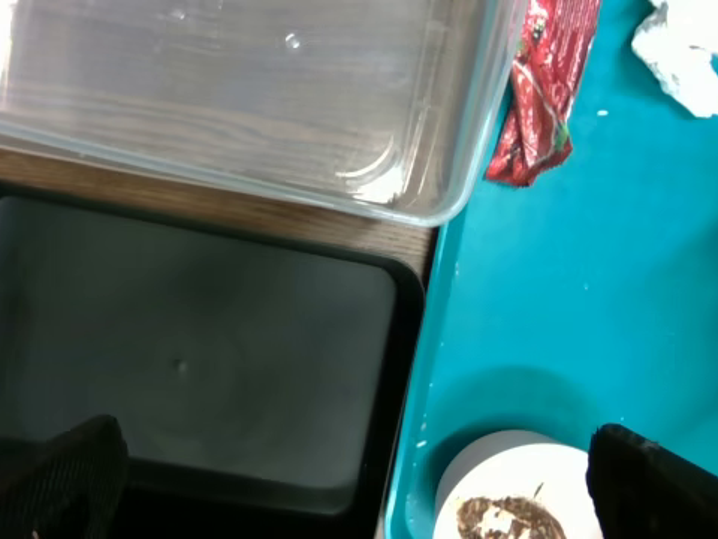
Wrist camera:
Report the horizontal and vertical correction that brings the gripper in line with the small white tissue @ (694,29). Answer in mm.
Answer:
right by 189 mm, up by 75 mm
What lateral offset separates the teal tray @ (624,292) from the gripper's fingertips (mm)?
Answer:
right by 173 mm
how far do the fingers have to go forward to get to the small white tissue @ (694,29)
Answer in mm.
Answer:
232 mm
